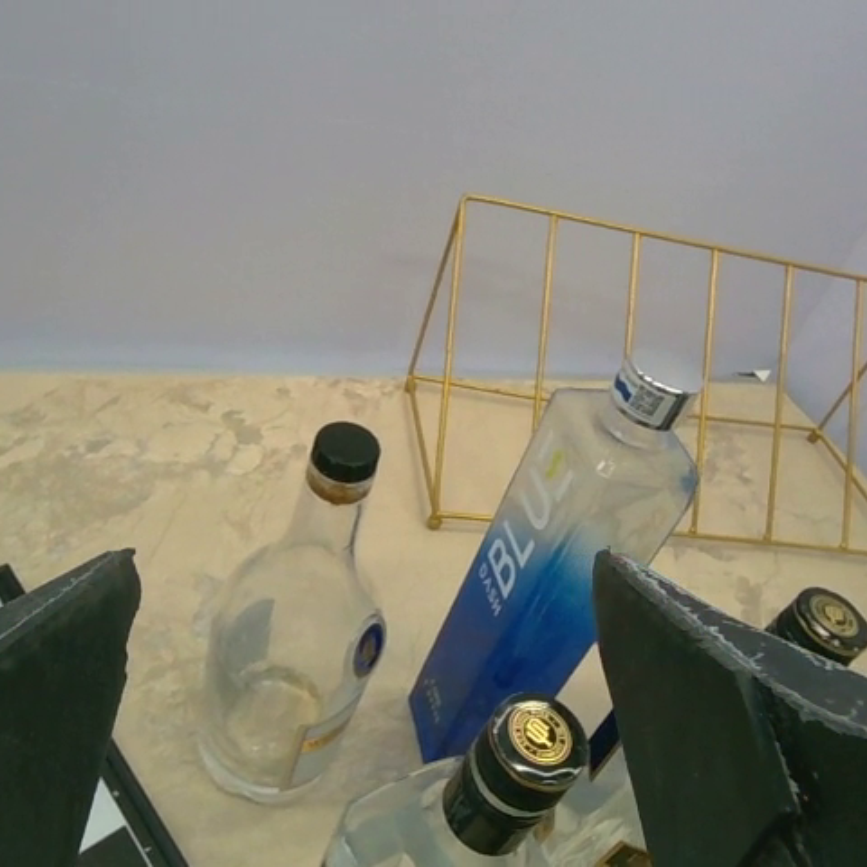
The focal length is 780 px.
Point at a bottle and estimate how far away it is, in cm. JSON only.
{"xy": [295, 636], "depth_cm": 36.4}
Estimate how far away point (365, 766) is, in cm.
48.7
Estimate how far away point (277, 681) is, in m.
0.371
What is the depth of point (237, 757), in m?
0.419
